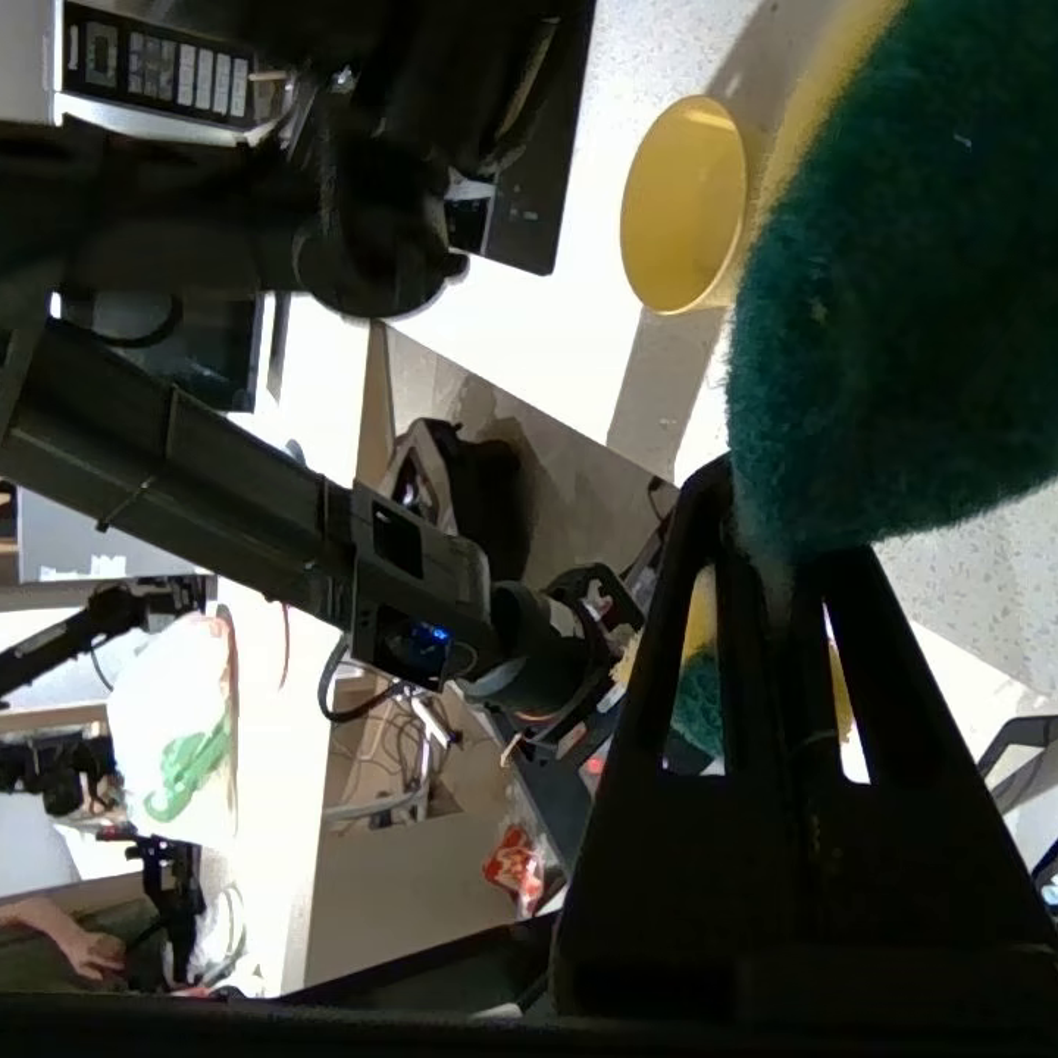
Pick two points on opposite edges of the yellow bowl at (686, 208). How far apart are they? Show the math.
Physical size ~ 12.5 cm
Endpoints: (674, 313), (699, 97)
Size in pixels = sqrt((699 - 674)**2 + (313 - 97)**2) = 217 px
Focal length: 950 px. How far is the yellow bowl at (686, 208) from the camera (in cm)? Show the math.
Depth = focal length * physical size / size in pixels = 950 * 12.5 / 217 = 54.7 cm
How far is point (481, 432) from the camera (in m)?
2.662
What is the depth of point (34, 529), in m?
1.538
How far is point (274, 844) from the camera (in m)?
1.468
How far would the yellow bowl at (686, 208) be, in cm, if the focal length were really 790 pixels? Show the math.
Depth = focal length * physical size / size in pixels = 790 * 12.5 / 217 = 45.5 cm
